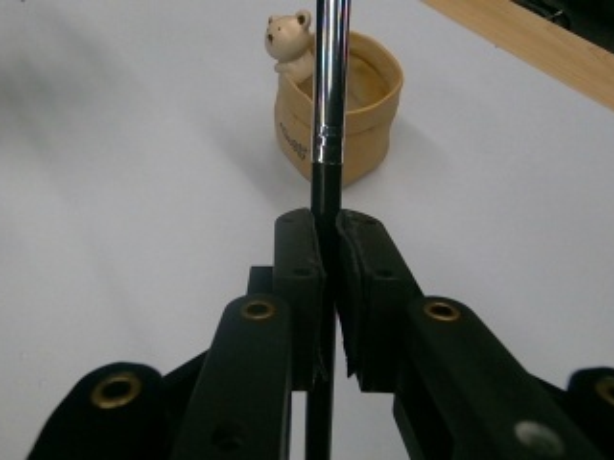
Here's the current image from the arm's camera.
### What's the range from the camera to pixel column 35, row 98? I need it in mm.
The camera is separated from pixel column 35, row 98 by 349 millimeters.

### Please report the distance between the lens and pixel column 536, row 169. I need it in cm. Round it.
Measured from the camera, pixel column 536, row 169 is 31 centimeters away.

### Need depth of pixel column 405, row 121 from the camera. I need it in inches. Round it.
The camera is separated from pixel column 405, row 121 by 13 inches.

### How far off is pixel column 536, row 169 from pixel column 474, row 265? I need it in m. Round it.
As the crow flies, pixel column 474, row 265 to pixel column 536, row 169 is 0.10 meters.

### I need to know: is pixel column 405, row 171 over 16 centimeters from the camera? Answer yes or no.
yes

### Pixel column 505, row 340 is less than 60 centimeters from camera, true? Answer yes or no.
yes

